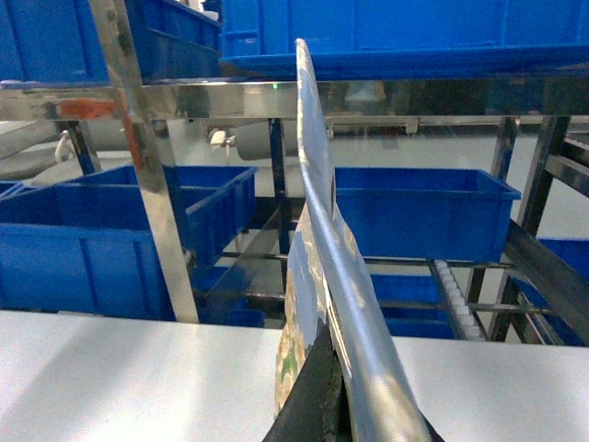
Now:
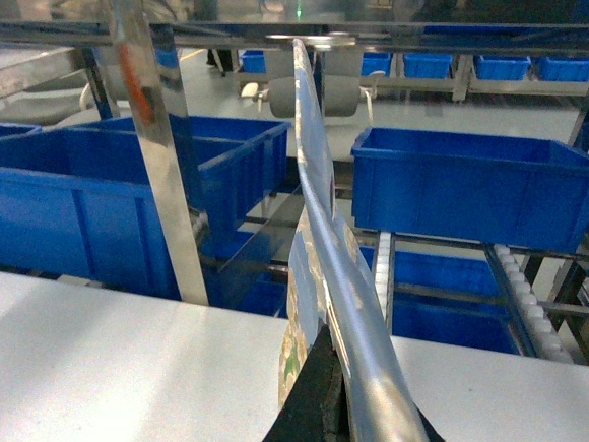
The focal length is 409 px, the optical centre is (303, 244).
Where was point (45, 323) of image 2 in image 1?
[64, 349]
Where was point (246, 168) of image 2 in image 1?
[221, 210]
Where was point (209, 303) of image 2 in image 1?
[200, 321]
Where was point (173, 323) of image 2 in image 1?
[171, 340]
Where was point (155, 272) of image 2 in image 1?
[151, 302]
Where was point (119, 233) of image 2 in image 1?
[120, 272]
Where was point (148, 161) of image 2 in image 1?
[149, 209]
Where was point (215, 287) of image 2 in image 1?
[204, 309]
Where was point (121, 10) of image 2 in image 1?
[131, 113]
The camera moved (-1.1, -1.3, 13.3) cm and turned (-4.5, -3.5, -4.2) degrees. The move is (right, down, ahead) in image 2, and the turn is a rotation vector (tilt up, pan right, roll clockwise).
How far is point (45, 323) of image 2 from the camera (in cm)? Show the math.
In image 1: (64, 349)
Lens distortion: small
Corrected for the turn = (64, 349) rotated by (4.5, 3.5, 4.2) degrees = (94, 297)
Shift in x = 94 - 45 = 49 px
Pixels from centre = 94 - 303 = -209 px
Depth = (focal length * move right - pixels from centre * move ahead) / shift = (409 * (-1.1) - (-209) * 13.3) / 49 = (-449.9 - (-2779.7)) / 49 = 2329.8 / 49 = 47.5 cm
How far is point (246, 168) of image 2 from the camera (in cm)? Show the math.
In image 1: (221, 210)
Lens distortion: small
Corrected for the turn = (221, 210) rotated by (4.5, 3.5, 4.2) degrees = (250, 173)
Shift in y = 173 - 168 = 5 px, too small to triangulate
Depth ≈ 82.1 cm
